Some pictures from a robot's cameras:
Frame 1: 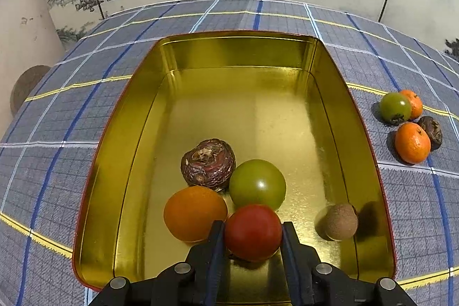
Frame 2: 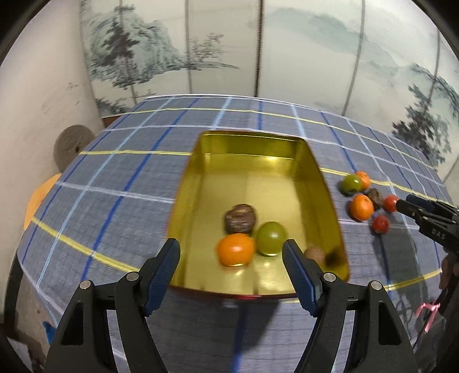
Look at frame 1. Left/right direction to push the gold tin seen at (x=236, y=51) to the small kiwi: right.
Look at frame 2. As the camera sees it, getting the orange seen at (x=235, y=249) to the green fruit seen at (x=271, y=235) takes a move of 0.037 metres to the right, 0.011 metres up and 0.008 metres forward.
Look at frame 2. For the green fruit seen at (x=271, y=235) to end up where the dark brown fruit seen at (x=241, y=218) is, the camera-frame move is 0.030 metres to the left, 0.015 metres up and 0.021 metres forward.
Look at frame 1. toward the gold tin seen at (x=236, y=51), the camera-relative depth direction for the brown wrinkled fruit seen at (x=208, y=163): farther
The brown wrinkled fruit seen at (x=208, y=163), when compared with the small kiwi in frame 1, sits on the left.
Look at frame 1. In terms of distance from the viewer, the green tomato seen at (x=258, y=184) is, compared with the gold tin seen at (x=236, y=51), closer.
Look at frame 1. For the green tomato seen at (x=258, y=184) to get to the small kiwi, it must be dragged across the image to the right.
